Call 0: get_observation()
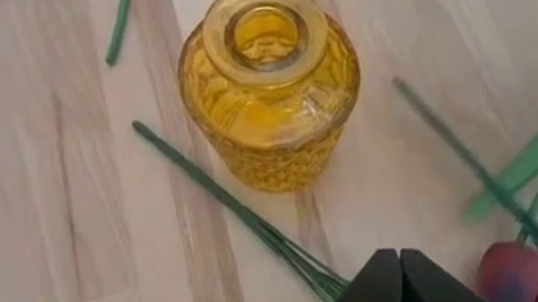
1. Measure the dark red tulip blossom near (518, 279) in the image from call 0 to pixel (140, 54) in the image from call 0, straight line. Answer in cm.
About 23.5 centimeters.
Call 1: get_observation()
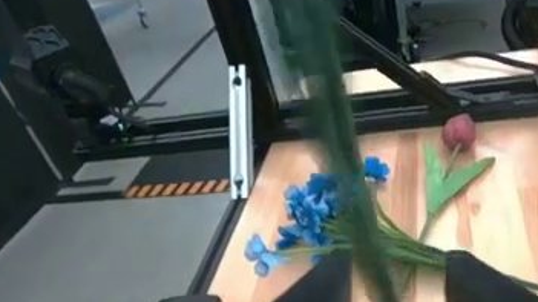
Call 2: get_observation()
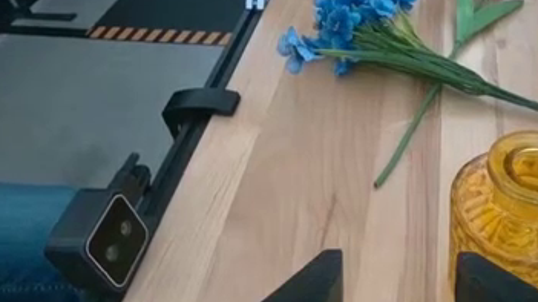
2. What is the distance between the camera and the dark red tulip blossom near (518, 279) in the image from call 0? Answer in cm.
About 21.5 centimeters.
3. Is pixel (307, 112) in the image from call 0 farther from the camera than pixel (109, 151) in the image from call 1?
No.
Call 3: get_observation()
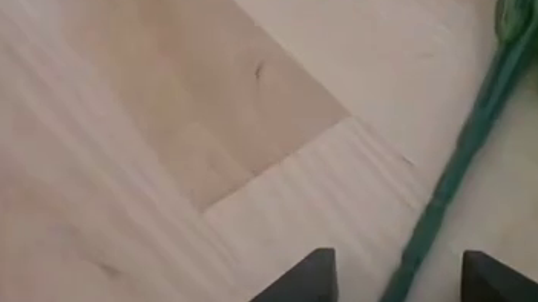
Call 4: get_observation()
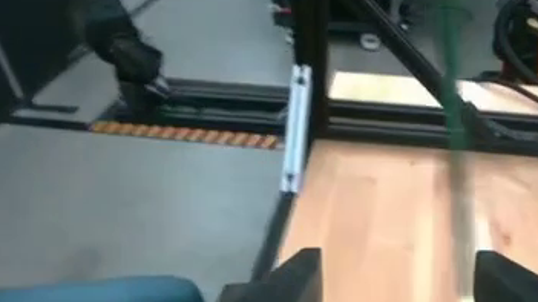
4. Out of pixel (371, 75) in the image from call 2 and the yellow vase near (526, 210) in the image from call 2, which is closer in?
The yellow vase near (526, 210) in the image from call 2.
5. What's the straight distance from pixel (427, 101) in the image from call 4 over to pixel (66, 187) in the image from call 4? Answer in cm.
About 162.7 centimeters.
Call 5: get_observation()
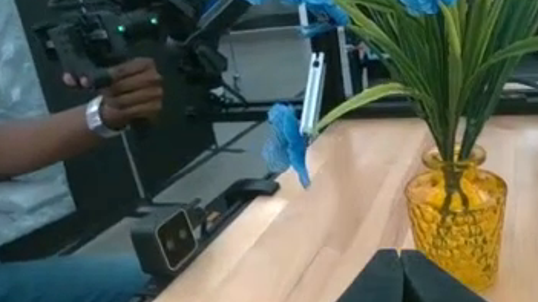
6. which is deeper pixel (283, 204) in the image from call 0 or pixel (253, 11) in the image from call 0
Pixel (283, 204) in the image from call 0.
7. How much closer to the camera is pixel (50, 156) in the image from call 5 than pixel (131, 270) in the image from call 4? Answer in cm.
79.0 centimeters.
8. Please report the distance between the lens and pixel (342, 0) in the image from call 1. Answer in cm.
About 277.9 centimeters.
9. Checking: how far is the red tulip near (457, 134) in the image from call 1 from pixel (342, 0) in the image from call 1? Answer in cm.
About 243.2 centimeters.
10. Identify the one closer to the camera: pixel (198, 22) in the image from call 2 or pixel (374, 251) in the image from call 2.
Pixel (374, 251) in the image from call 2.
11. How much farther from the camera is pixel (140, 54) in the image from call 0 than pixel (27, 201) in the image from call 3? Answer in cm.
16.8 centimeters.
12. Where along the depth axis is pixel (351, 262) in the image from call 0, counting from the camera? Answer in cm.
About 24.7 centimeters.
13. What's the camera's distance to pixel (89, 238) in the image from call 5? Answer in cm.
About 248.4 centimeters.
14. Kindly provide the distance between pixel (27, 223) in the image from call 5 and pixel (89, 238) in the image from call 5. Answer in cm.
About 33.4 centimeters.
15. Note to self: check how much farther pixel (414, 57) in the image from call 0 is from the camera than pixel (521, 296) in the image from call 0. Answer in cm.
About 7.7 centimeters.
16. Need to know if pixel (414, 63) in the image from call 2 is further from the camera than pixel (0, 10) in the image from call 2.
No.
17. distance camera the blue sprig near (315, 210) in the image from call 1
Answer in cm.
About 42.1 centimeters.
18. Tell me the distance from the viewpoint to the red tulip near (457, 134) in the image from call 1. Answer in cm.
About 49.8 centimeters.
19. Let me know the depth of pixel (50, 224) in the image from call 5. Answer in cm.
About 229.9 centimeters.
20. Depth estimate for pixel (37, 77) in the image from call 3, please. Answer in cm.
About 15.3 centimeters.
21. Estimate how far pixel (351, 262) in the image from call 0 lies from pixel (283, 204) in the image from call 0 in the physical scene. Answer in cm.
About 4.7 centimeters.
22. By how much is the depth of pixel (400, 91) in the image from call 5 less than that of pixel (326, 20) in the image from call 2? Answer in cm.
13.4 centimeters.
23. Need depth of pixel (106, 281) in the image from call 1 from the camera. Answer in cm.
About 182.6 centimeters.
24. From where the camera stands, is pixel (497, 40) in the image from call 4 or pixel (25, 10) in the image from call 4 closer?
Pixel (497, 40) in the image from call 4.
